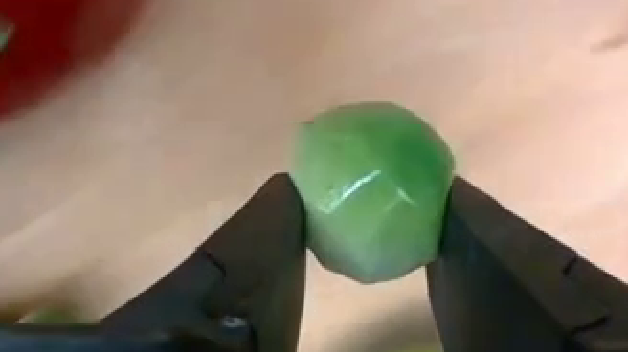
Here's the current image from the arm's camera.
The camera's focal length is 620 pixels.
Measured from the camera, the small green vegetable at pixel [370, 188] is 9.2 centimeters away.
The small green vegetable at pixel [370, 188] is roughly 2.5 centimeters across.
